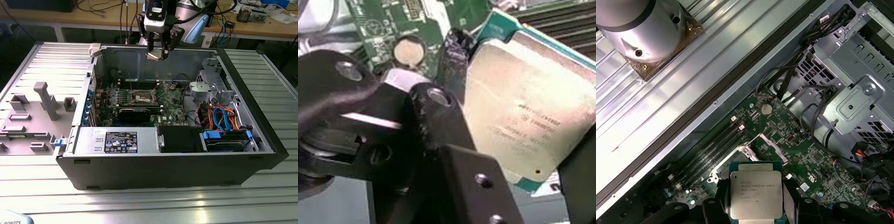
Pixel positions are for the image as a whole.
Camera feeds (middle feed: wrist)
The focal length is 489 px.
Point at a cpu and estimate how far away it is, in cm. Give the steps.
Location: (531, 112)
Edge pixels: (466, 73), (582, 138)
Apparent size = sqrt((582 - 466)^2 + (138 - 73)^2) = 133 px
Physical size: about 4.0 cm
Distance = focal length * physical size / apparent size = 489 * 4.0 / 133 = 14.7 cm
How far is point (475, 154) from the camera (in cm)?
9.5
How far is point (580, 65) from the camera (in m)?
0.15
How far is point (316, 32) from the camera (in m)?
0.34
